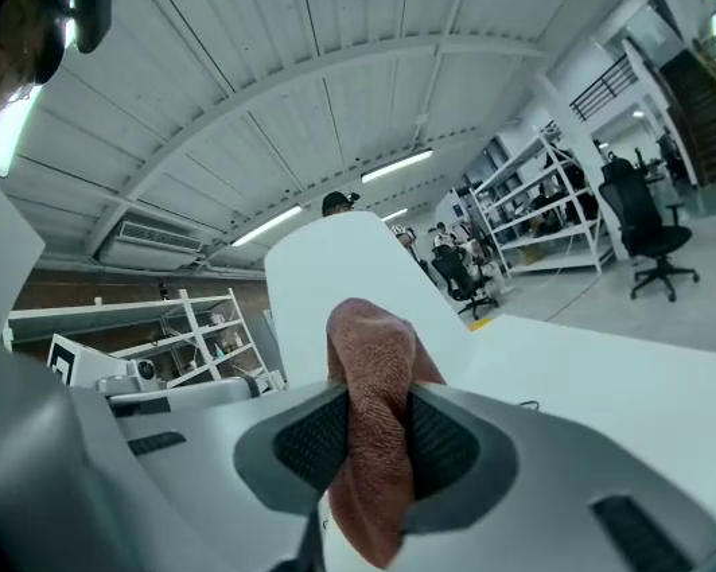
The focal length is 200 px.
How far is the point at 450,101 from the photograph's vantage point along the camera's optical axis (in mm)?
2039

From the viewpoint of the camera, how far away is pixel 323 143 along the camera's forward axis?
7.401 ft

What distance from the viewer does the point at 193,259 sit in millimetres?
2870

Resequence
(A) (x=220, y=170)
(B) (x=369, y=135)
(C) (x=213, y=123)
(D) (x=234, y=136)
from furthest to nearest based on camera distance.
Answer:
(B) (x=369, y=135) > (A) (x=220, y=170) > (D) (x=234, y=136) > (C) (x=213, y=123)

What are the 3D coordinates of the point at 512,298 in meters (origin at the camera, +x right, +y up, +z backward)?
(2.236, -0.191, -2.490)

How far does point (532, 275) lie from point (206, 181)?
4945mm

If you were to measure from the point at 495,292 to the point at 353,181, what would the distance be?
292.0cm

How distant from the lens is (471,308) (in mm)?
2960

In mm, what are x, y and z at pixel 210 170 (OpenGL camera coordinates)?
(-1689, 1281, -1859)

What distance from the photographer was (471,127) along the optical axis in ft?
9.00

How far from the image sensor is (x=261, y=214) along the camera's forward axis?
3233mm

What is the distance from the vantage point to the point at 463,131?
2.83 metres

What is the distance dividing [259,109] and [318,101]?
0.59 m

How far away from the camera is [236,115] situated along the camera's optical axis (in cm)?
121.1

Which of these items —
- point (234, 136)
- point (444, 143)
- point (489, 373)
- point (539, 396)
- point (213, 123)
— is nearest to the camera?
point (539, 396)

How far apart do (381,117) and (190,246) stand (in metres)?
3.27

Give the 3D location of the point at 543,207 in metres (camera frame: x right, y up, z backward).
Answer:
(2.534, 1.078, -2.048)

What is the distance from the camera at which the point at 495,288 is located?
2.75 meters

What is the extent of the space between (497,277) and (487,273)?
0.25 metres

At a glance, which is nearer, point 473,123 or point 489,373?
point 489,373

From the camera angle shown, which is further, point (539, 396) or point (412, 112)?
point (412, 112)

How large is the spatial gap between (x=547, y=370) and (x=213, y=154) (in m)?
2.81

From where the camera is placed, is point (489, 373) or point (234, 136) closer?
point (489, 373)
